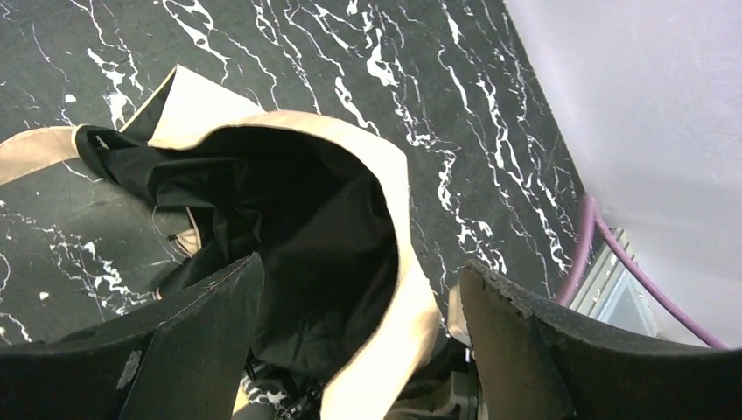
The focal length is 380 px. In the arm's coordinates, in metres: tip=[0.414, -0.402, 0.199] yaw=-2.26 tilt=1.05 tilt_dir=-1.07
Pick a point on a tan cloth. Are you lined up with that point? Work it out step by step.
Tan cloth: pixel (205, 108)
Going straight down, the gripper lands at: (237, 247)
Gap right in the image ~ -0.028 m
Gap up in the image ~ 0.104 m
Image right, in the arm's axes = (cos(yaw), sin(yaw)) = (cos(-2.26), sin(-2.26)) = (-0.636, -0.772)
Image up, in the arm's axes = (-sin(yaw), cos(yaw)) = (0.772, -0.636)
Move = gap right * image right + gap up * image up = -0.028 * (-0.636, -0.772) + 0.104 * (0.772, -0.636) = (0.098, -0.045) m
New position = tip + move = (0.414, -0.402) + (0.098, -0.045) = (0.512, -0.447) m
Length of the move = sqrt(0.098**2 + (-0.045)**2) = 0.108 m
Lined up (within 0.02 m)? 0.108 >= 0.02, so no
